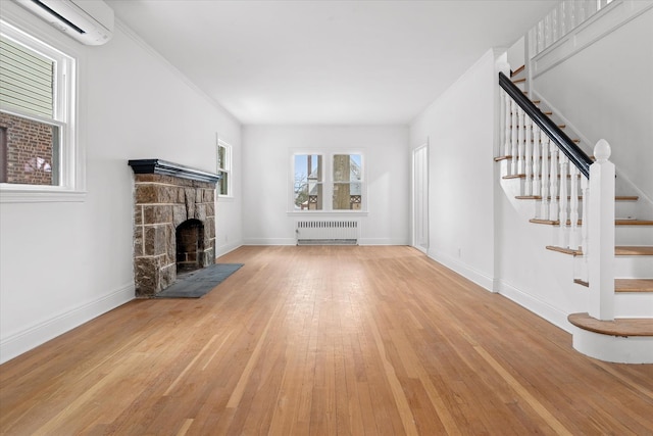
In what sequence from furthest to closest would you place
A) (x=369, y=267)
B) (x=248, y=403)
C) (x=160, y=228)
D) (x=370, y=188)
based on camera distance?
(x=370, y=188), (x=369, y=267), (x=160, y=228), (x=248, y=403)

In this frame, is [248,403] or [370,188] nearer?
[248,403]

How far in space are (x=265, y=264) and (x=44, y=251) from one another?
346 centimetres

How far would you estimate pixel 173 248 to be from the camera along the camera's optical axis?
4344 millimetres

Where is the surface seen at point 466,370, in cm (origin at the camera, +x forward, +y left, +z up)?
(216, -82, -89)

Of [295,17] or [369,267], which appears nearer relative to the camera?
[295,17]

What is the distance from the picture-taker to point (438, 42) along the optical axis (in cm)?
397

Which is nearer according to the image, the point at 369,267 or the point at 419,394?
the point at 419,394

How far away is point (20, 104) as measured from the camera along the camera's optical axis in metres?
2.54

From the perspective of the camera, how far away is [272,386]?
1983mm

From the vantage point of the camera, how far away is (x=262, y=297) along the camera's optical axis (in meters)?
3.89

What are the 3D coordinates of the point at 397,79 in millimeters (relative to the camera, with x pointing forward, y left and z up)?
(5191, -1000, 1957)

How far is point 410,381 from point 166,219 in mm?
3173

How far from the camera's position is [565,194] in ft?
9.19

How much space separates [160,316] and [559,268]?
3.39 metres

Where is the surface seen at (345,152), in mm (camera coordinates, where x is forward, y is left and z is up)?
(8523, -437, 1512)

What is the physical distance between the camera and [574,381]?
2.02 m

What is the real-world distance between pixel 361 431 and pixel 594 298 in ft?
6.15

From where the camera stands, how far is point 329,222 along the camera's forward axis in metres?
8.48

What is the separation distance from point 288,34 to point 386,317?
9.67 feet

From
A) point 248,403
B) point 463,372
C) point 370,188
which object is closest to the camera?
point 248,403

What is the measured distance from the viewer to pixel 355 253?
23.5ft

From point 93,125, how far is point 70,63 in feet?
1.63
